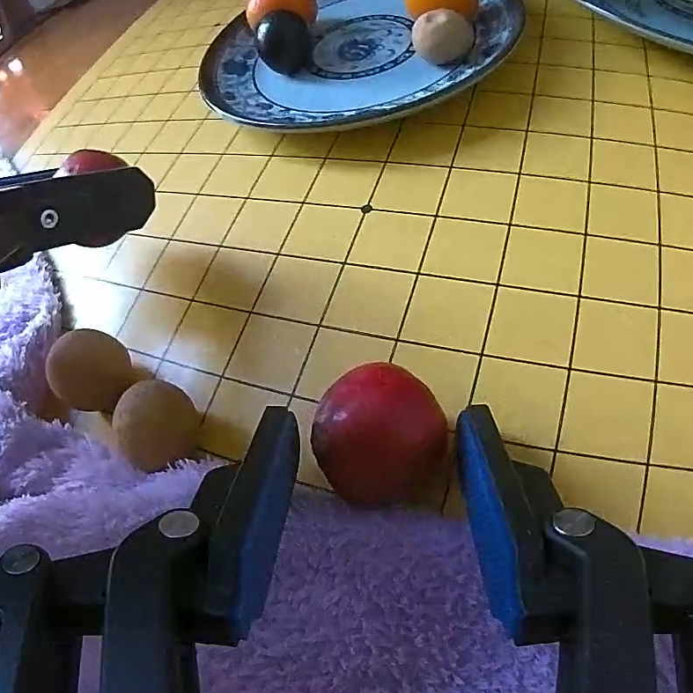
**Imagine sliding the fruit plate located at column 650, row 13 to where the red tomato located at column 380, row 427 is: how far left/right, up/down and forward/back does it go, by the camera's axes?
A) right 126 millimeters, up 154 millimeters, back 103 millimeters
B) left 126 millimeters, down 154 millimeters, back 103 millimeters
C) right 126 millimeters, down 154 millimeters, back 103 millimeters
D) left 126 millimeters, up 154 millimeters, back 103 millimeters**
B

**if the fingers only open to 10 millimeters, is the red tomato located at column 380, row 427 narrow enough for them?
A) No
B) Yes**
A

